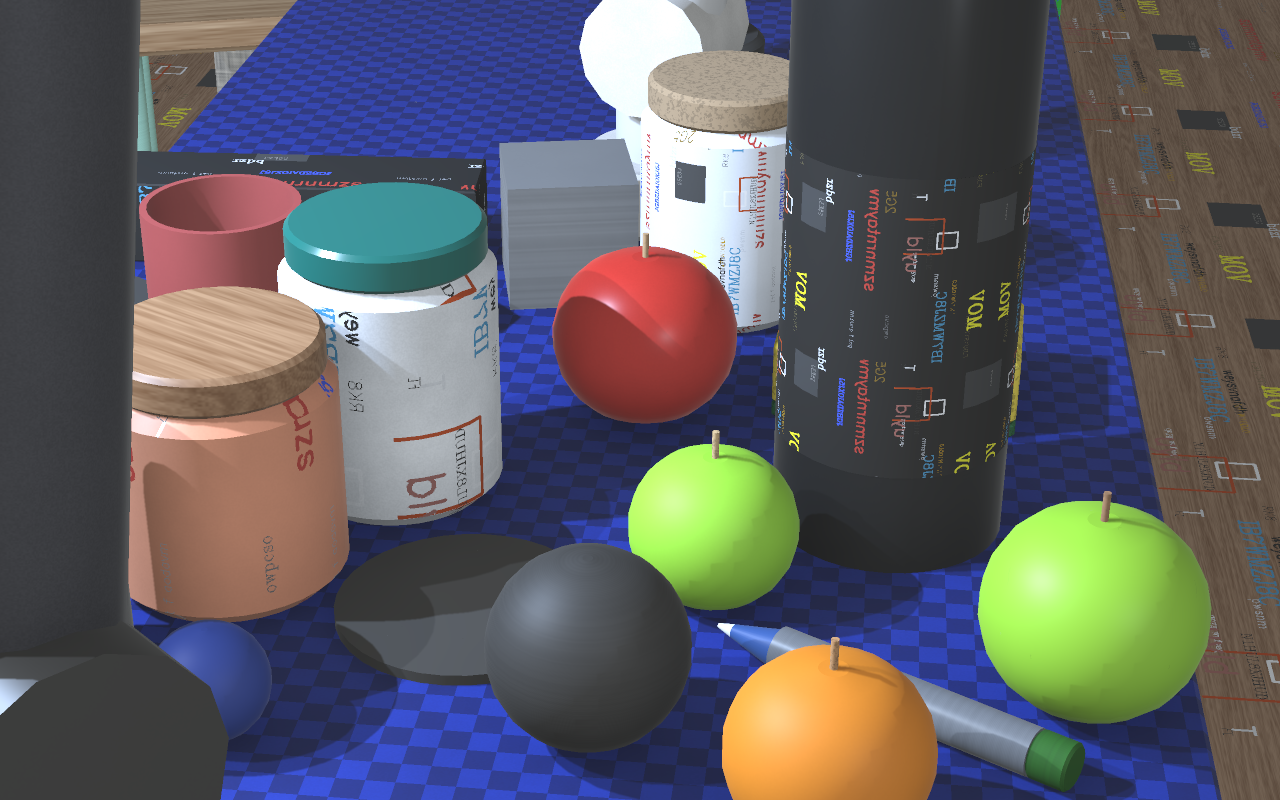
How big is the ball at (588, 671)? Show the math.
Physical size ≈ 6.5 cm
Opposite edges: (588, 543), (588, 751)
Apparent size = 751 - 543 = 208 px
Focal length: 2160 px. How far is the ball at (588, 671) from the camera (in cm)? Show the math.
Depth = focal length * physical size / apparent size = 2160 * 6.5 / 208 = 67.5 cm
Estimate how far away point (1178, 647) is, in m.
0.682
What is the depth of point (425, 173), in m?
1.042
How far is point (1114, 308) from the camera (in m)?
1.005
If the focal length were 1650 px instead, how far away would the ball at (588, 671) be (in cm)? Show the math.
Depth = focal length * physical size / apparent size = 1650 * 6.5 / 208 = 51.6 cm
